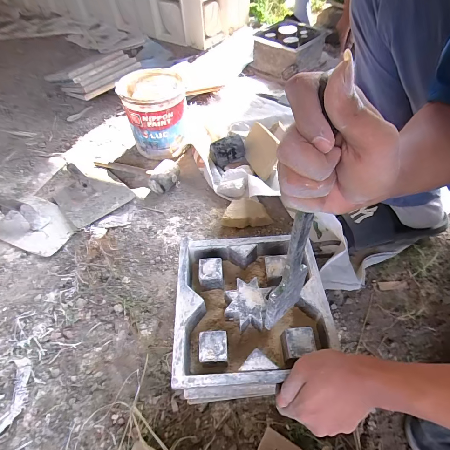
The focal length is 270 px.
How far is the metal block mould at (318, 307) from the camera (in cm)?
43.5
